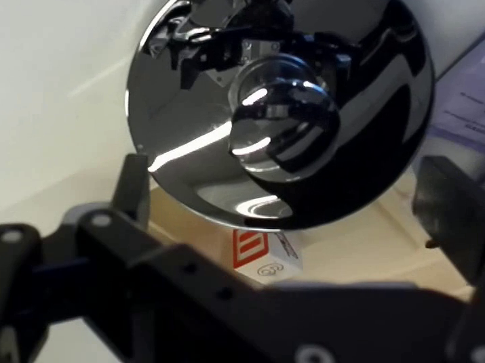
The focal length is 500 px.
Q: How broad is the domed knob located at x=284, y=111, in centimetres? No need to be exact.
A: 4 centimetres
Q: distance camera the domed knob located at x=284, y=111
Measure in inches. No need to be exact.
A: 8 inches
